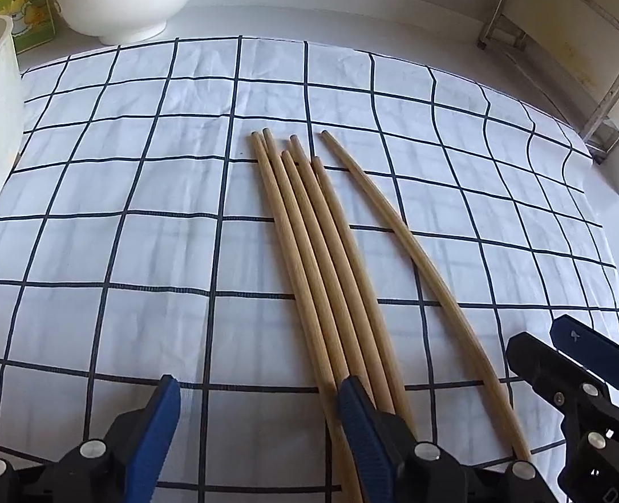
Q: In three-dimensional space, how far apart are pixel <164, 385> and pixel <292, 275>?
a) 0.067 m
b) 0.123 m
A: a
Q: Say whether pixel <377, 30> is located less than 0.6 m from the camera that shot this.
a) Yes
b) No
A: a
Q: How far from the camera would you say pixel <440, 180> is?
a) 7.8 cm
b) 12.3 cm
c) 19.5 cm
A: c
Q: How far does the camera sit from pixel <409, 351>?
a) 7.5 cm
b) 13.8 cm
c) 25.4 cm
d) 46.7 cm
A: b
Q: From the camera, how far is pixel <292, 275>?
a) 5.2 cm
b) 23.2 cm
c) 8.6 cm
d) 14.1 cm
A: d
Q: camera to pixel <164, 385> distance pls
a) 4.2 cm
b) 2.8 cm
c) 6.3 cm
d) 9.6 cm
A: d
